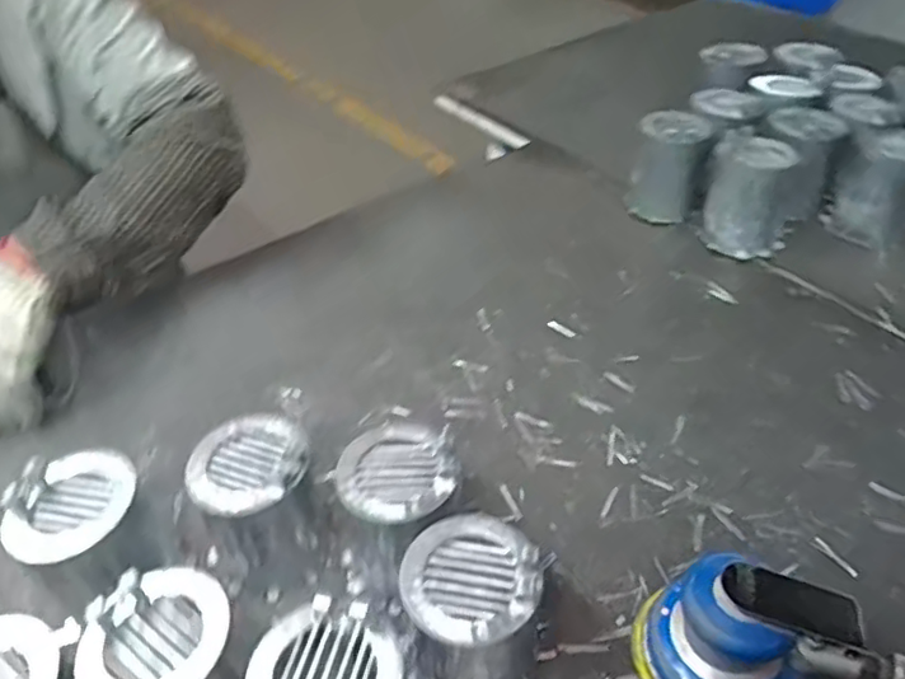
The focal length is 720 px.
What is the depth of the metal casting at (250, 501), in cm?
56.6
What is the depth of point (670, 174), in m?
0.90
